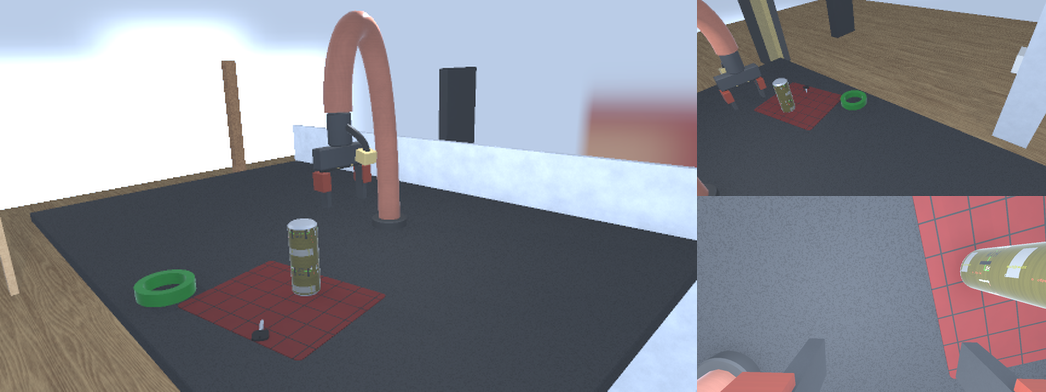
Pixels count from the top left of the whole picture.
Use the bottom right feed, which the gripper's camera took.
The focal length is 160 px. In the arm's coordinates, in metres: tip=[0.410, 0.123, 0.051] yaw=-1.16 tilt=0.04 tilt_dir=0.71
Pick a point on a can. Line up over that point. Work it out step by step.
Can: at (1009, 272)
Where the gripper would land: (881, 301)
Offset right in the picture ≈ 0.103 m
Offset up in the picture ≈ 0.049 m
Picture right, in the arm's axes = (cos(yaw), sin(yaw)) = (cos(-1.16), sin(-1.16)) = (0.399, -0.917)
Picture up, in the arm's axes = (-sin(yaw), cos(yaw)) = (0.917, 0.399)
Move = offset right × picture right + offset up × picture up = 0.103 × (0.399, -0.917) + 0.049 × (0.917, 0.399) = (0.086, -0.075) m
Goal = tip + move = (0.410, 0.123) + (0.086, -0.075) = (0.496, 0.048) m
Length of the move = √(0.086² + (-0.075)²) = 0.114 m
Lined up before the move (within 0.02 m)? 0.114 ≥ 0.02, so no
